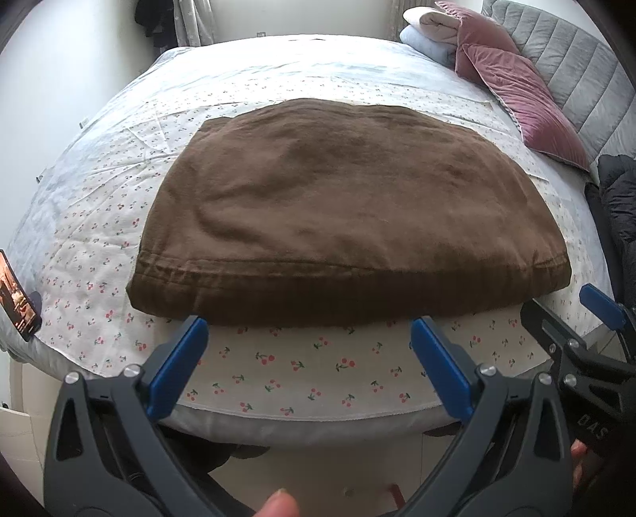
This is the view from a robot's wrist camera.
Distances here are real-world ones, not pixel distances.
The straight-line distance between the point at (241,98) and the point at (395,211) is 48.7 centimetres.
The point at (225,303) sits 19.3 centimetres from the camera.
The point at (259,424) lies at roughly 18.0 centimetres from the camera.
Checking the point at (241,98) against the point at (290,327), the farther from the camera turns out to be the point at (241,98).
A string stretched from the point at (225,303) to the point at (343,423) would measure 15.1 centimetres.
The real-world distance between the point at (259,424) and the point at (290,327) is approximately 10.1 centimetres.
The range from the camera to the point at (343,423) is 18.0 centimetres.
